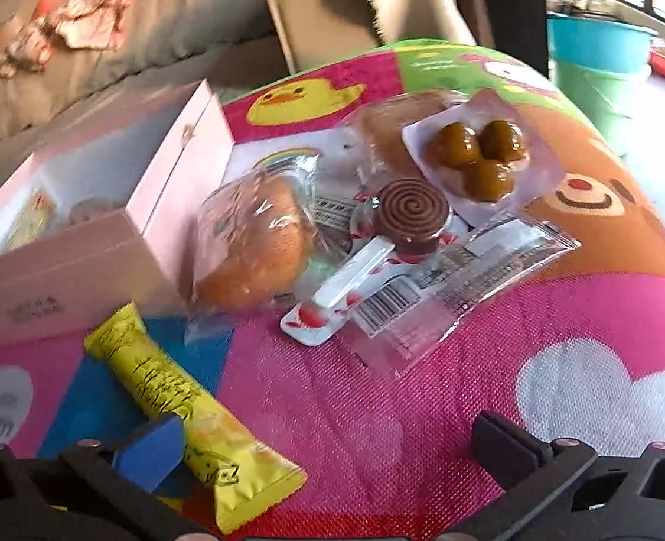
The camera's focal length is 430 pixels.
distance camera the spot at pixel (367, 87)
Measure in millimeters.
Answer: 407 mm.
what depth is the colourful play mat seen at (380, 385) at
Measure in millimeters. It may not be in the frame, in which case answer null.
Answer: 169 mm.
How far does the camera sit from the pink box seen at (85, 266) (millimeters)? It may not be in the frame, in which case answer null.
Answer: 202 mm.
